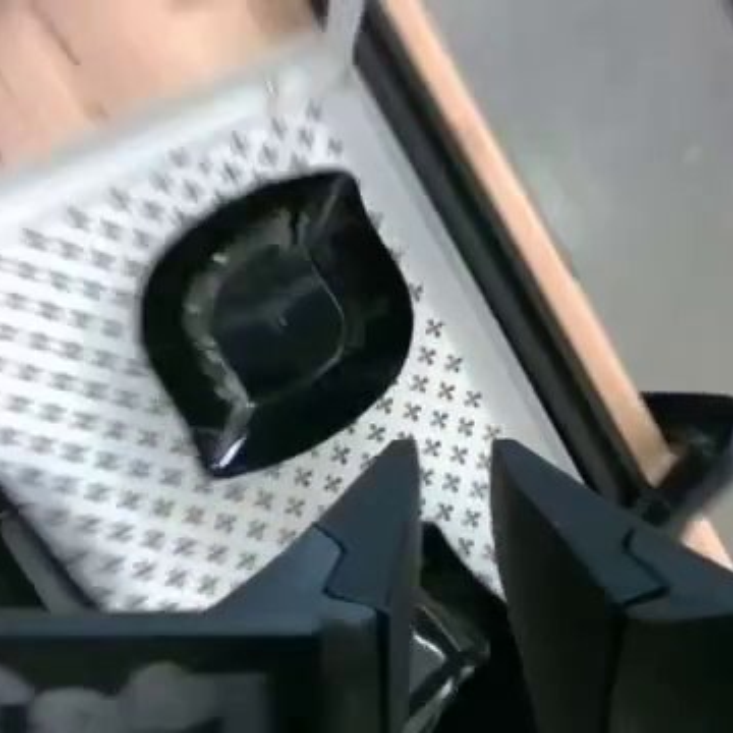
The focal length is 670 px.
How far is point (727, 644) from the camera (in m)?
0.04
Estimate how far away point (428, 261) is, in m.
0.26
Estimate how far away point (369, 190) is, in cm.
25.8
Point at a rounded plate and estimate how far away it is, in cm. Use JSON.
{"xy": [275, 316], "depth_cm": 22.4}
